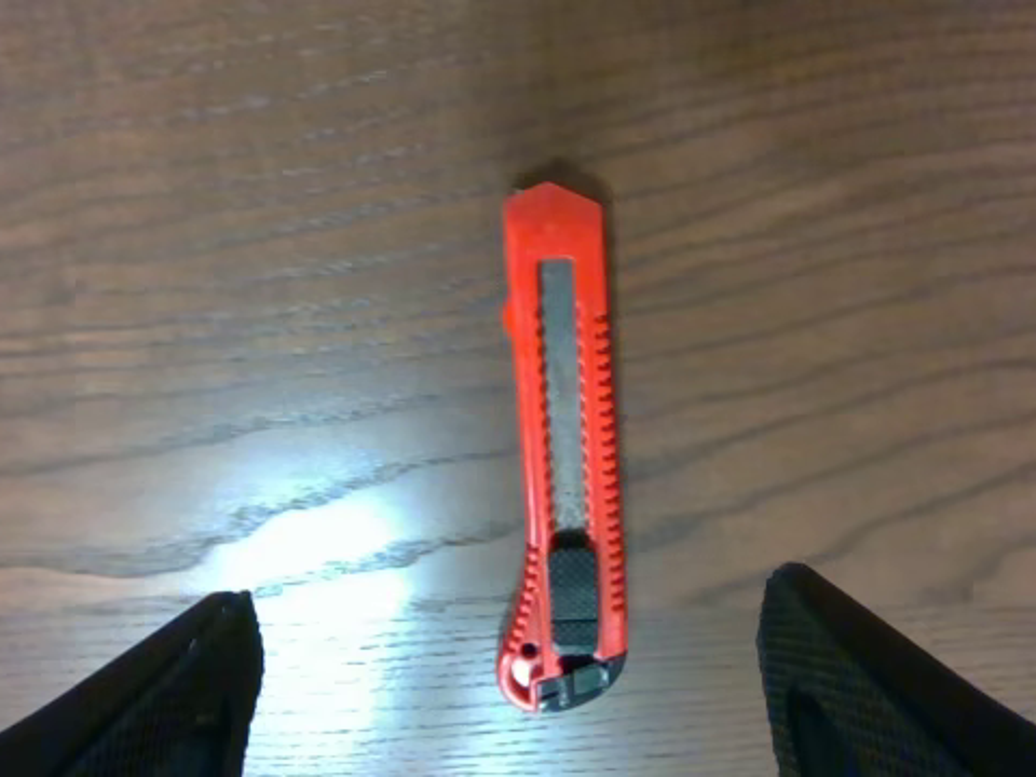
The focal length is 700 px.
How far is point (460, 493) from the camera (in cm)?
19.8
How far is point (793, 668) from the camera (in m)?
0.083
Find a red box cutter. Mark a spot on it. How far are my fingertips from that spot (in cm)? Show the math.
Where the fingertips would meet: pixel (482, 642), depth ≈ 9.5 cm
Red box cutter: pixel (564, 646), depth ≈ 19.4 cm
Forward = object depth - fingertip depth = 19.4 - 9.5 = 9.9 cm
Right of the fingertips ≈ 2.3 cm
Down from the fingertips ≈ 3.8 cm
Distance = √(forward² + right² + down²) = √(9.9² + 2.3² + 3.8²) = 10.9 cm
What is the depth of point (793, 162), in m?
0.170
